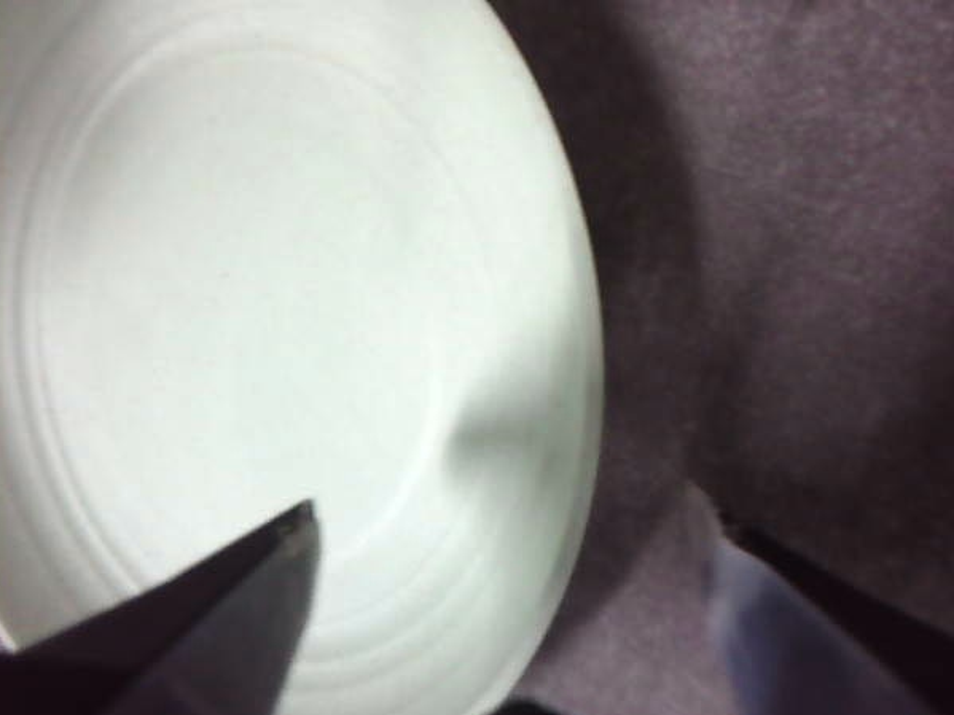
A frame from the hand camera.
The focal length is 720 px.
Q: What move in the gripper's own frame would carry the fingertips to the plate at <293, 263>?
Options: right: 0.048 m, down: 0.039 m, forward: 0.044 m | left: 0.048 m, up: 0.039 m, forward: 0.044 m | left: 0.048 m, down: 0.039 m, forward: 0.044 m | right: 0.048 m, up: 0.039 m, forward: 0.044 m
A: left: 0.048 m, up: 0.039 m, forward: 0.044 m
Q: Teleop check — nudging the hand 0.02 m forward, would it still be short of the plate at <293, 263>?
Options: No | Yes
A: Yes
